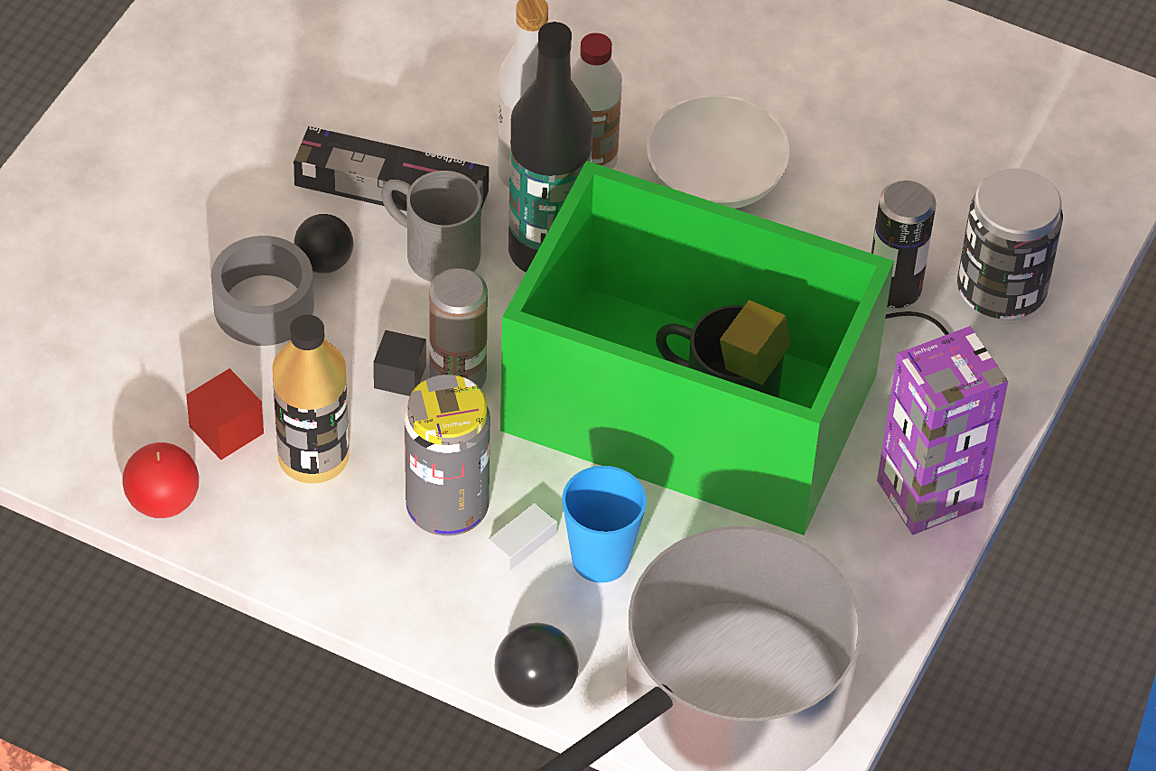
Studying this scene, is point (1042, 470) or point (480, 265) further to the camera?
point (1042, 470)

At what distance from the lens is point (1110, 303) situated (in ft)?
11.39

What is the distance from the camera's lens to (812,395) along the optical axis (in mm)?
3389

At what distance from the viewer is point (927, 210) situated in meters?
3.36

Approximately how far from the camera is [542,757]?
4.13 m

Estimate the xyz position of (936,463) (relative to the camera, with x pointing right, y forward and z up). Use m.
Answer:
(0.319, 3.220, -0.069)

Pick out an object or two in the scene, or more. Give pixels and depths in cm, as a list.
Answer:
- pot (733, 656): 320.9 cm
- box (369, 167): 349.8 cm

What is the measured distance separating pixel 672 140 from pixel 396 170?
0.28 metres

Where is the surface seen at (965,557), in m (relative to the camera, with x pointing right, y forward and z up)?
(0.352, 3.286, -0.156)

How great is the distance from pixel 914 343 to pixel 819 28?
41.1 cm

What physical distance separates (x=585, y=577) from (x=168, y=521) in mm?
382

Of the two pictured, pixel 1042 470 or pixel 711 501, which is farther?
pixel 1042 470

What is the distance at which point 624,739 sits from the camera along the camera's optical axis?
302.6cm

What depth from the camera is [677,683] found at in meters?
3.19

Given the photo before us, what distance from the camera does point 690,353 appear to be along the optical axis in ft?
10.91

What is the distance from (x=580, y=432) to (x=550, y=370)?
83 millimetres

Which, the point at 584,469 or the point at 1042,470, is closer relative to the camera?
the point at 584,469

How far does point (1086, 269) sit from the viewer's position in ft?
11.47
